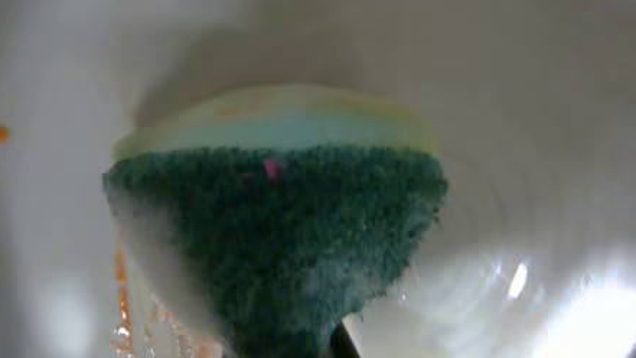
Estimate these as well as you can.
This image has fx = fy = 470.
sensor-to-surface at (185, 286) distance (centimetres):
7
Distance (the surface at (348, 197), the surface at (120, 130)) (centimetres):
5
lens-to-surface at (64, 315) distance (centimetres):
9
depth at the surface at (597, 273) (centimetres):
12
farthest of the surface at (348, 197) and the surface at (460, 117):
surface at (460, 117)
